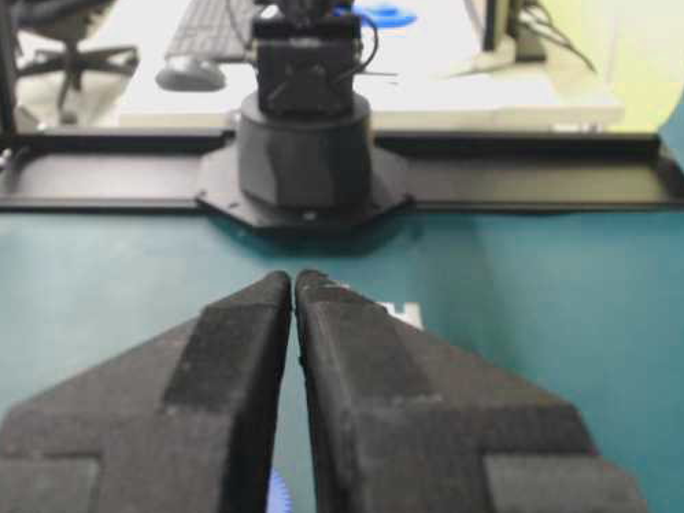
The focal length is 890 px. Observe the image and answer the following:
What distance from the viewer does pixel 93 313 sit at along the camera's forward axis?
0.67m

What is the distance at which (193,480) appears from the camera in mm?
62

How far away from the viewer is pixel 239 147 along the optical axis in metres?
0.78

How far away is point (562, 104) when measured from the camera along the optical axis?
3.746ft

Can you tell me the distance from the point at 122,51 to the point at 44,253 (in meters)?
2.77

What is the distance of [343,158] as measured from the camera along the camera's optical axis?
740 mm

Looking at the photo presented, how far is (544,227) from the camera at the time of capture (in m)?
0.80

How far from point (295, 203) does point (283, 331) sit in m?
0.64

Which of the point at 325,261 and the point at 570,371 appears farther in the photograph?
the point at 325,261

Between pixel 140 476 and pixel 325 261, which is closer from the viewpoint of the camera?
pixel 140 476

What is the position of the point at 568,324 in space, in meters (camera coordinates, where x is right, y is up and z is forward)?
(0.167, -0.050, 0.662)

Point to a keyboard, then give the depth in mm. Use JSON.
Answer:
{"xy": [209, 24], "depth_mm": 1401}

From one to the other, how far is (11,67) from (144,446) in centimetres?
94.1

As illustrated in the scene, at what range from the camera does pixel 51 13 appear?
2.59 m

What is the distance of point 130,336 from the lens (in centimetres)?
63.7

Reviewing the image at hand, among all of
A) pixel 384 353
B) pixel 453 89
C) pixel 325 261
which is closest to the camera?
pixel 384 353

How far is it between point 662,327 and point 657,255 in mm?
113

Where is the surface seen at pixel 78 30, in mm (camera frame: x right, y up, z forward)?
(-836, 717, 2816)
